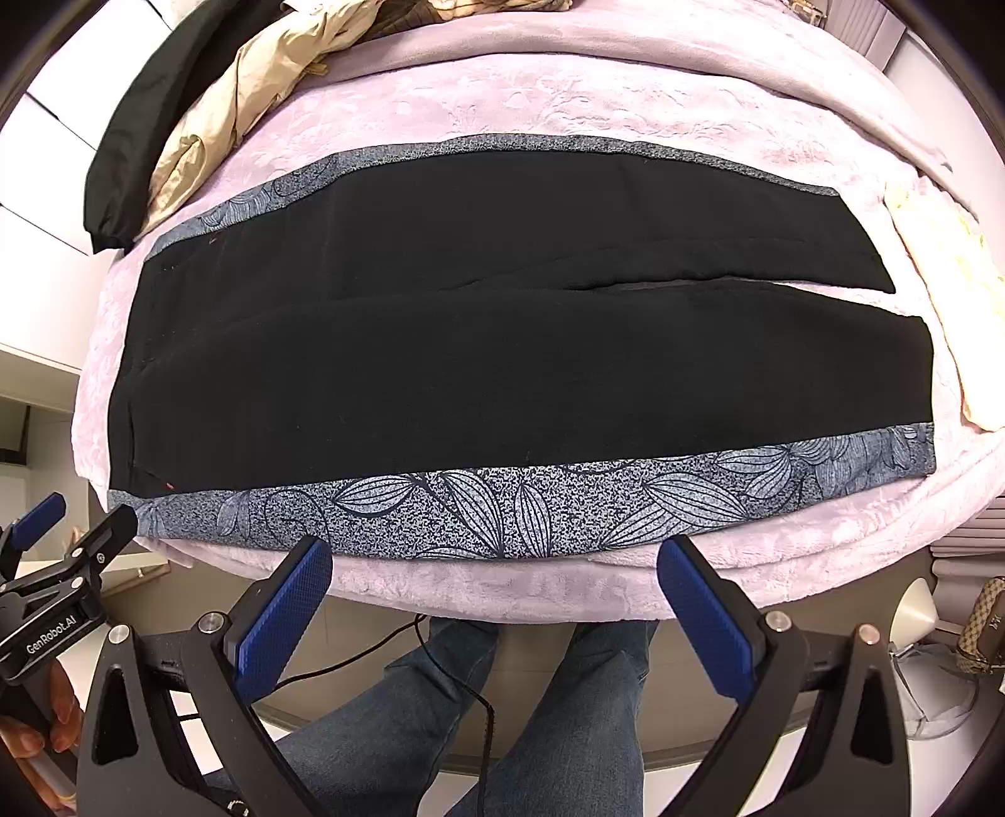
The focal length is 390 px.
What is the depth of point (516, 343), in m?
0.214
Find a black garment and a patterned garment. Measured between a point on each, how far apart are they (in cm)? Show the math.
Black garment: pixel (353, 330), depth ≈ 22.9 cm
Patterned garment: pixel (539, 511), depth ≈ 19.3 cm
Offset across the image ≈ 15.3 cm
Depth offset = 22.9 − 19.3 = 3.6 cm
Total distance = √(offset across the image² + depth offset²) = √(15.3² + 3.6²) = 15.7 cm
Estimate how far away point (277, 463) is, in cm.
22.3
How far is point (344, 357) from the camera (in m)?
0.229
